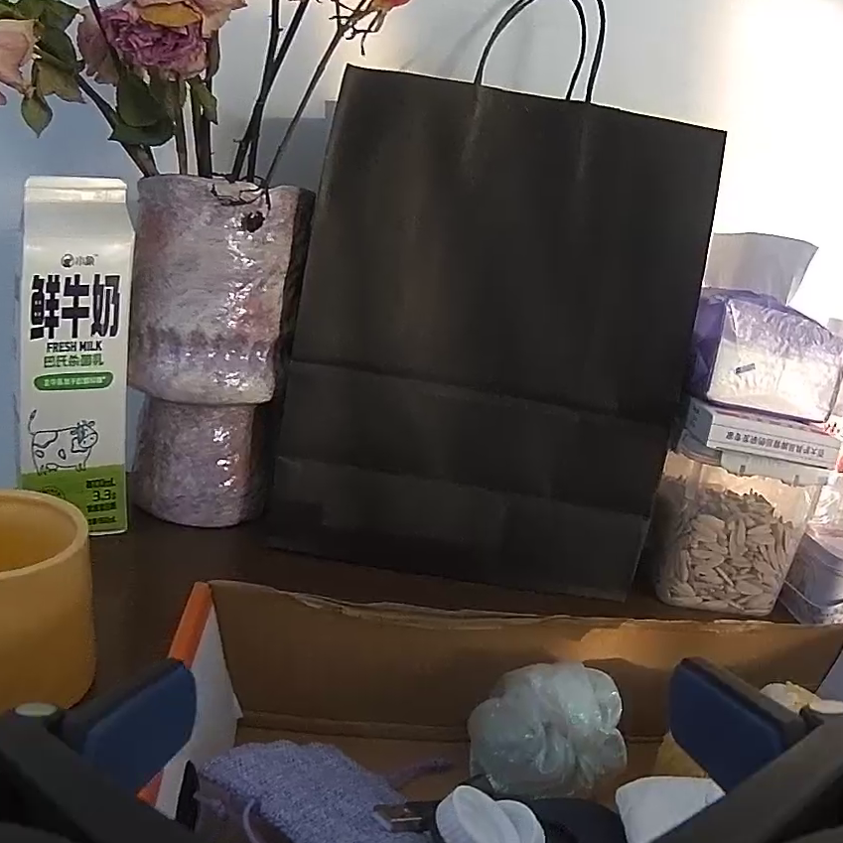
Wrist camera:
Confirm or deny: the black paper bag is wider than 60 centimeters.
nope
